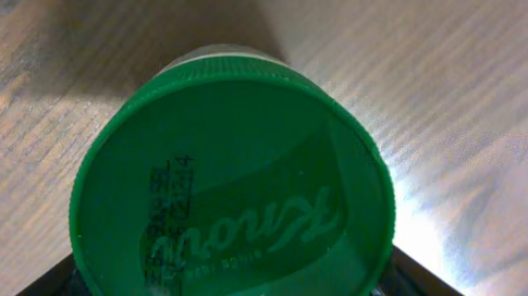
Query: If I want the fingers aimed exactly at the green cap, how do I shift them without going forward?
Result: right 0.1 centimetres, up 2.7 centimetres
